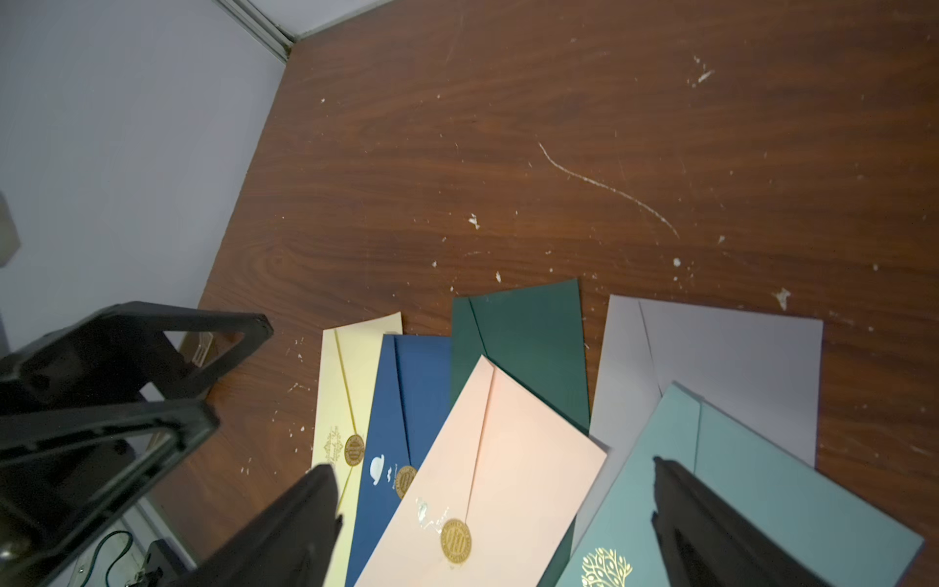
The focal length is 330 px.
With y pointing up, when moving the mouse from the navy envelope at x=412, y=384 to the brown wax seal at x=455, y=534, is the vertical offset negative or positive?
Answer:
Negative
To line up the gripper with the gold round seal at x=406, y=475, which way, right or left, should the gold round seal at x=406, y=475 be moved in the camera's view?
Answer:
Right
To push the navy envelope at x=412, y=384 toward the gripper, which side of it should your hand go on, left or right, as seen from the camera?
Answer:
Left
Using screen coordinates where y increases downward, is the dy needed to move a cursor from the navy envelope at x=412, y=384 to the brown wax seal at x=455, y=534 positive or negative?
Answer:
Positive
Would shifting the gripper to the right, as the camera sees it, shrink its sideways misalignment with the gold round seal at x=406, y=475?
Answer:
No
